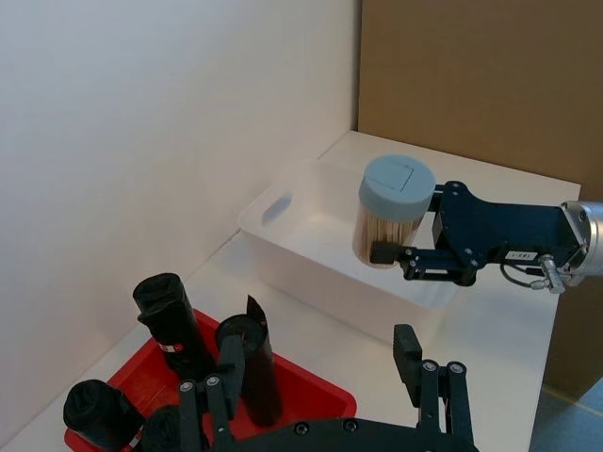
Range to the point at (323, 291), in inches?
19.1 inches or so.
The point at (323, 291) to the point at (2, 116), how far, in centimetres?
I'd say 38.3 centimetres.
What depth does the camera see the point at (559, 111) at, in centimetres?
Looks like 66.2 centimetres.
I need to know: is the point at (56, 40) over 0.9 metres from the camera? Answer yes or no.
no
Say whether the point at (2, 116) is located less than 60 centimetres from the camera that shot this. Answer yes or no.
yes
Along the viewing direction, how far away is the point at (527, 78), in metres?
Around 0.660 metres.
